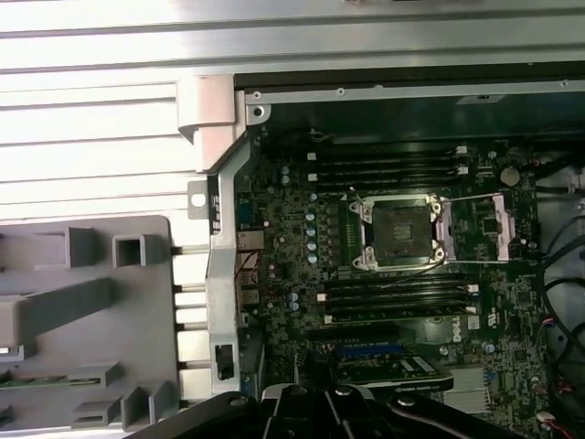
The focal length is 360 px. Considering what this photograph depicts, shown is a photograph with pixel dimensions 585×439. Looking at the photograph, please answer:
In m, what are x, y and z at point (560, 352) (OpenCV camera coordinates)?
(0.274, 0.130, 0.364)

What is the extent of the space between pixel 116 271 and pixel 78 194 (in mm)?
92

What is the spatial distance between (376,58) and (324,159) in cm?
13.2

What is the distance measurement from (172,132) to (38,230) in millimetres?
170

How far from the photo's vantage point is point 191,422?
0.288 ft

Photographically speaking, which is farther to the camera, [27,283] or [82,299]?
[27,283]

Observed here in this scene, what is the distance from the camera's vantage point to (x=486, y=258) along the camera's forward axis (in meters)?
0.36

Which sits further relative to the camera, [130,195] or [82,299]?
[130,195]

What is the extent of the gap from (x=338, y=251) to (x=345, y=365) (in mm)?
105

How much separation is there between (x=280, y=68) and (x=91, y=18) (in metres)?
0.21

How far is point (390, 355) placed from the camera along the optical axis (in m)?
0.34

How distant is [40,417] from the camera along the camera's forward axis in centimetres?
36.3

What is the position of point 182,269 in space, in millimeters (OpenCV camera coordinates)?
(-113, 47, 377)

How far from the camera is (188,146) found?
0.38 m

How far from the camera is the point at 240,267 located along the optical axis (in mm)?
331

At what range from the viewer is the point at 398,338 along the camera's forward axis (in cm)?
36.0

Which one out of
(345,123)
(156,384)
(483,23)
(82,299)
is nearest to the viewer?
(345,123)

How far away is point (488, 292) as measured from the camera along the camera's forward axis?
0.36m

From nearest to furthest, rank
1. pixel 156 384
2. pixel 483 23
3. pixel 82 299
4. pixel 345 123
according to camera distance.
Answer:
pixel 345 123 < pixel 82 299 < pixel 156 384 < pixel 483 23

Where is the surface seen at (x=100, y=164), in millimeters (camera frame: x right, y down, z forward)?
(-202, -64, 379)

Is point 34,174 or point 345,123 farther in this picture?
point 34,174

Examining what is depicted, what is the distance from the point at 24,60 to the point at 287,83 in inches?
13.39

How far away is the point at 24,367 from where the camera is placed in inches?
14.35
